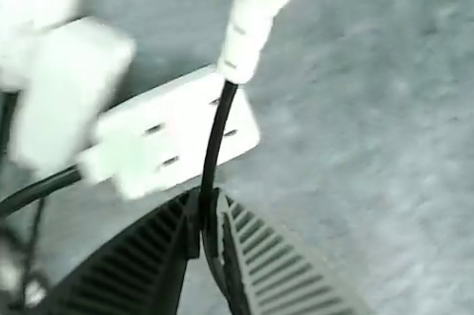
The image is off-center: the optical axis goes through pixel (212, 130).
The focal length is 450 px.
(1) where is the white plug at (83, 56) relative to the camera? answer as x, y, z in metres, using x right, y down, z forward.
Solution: (-0.039, -0.022, 0.134)
